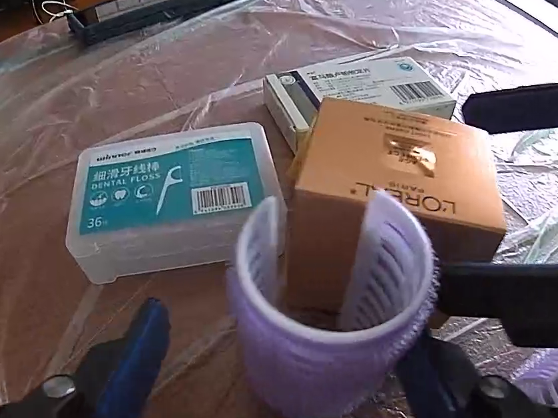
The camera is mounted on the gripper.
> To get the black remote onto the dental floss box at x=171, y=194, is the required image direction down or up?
Down
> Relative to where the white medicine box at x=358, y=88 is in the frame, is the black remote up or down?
Up
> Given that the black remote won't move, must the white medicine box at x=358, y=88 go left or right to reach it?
Left
